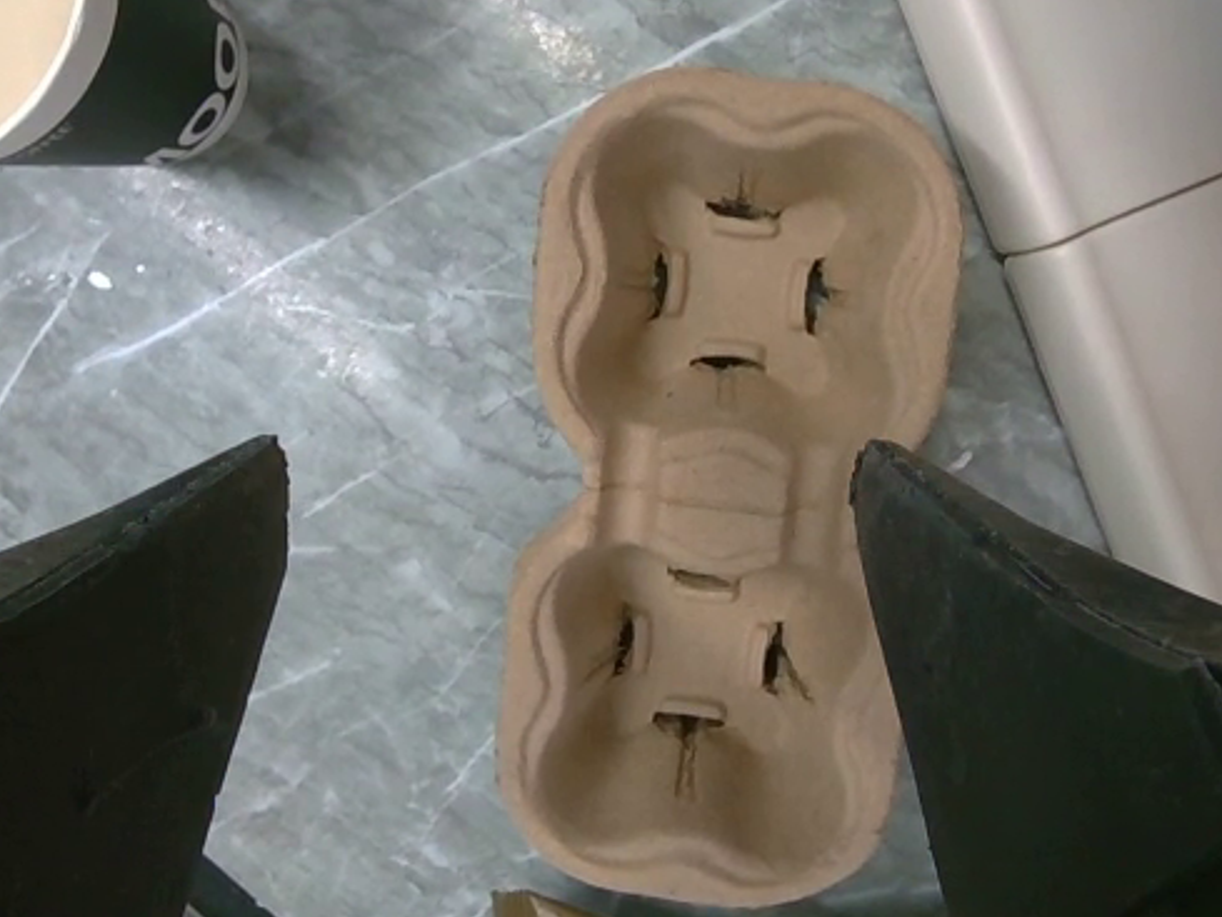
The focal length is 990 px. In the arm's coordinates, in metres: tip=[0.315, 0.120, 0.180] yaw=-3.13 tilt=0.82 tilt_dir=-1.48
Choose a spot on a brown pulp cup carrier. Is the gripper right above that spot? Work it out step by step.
Brown pulp cup carrier: pixel (750, 236)
Where the gripper would land: (628, 386)
Offset right in the image ~ 0.033 m
Offset up in the image ~ 0.042 m
Image right, in the arm's axes = (cos(yaw), sin(yaw)) = (cos(-3.13), sin(-3.13)) = (-1.000, -0.012)
Image up, in the arm's axes = (-sin(yaw), cos(yaw)) = (0.012, -1.000)
Move = offset right * image right + offset up * image up = 0.033 * (-1.000, -0.012) + 0.042 * (0.012, -1.000) = (-0.032, -0.042) m
New position = tip + move = (0.315, 0.120) + (-0.032, -0.042) = (0.283, 0.078) m
Length of the move = sqrt((-0.032)**2 + (-0.042)**2) = 0.053 m
Lined up (within 0.02 m)? 0.053 >= 0.02, so no
